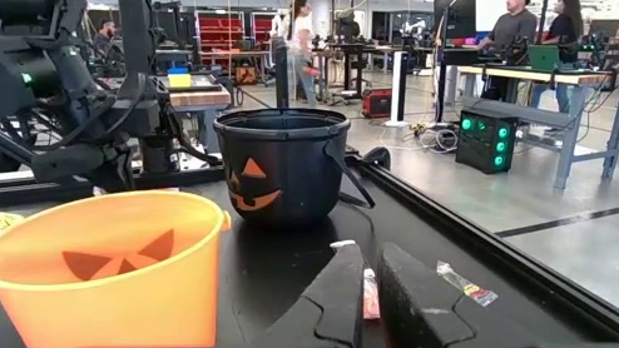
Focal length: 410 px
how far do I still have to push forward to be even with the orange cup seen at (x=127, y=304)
9.1 cm

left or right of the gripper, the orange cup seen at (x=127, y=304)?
left

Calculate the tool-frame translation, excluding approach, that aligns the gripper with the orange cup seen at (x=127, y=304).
12.1 cm to the left, 7.6 cm down

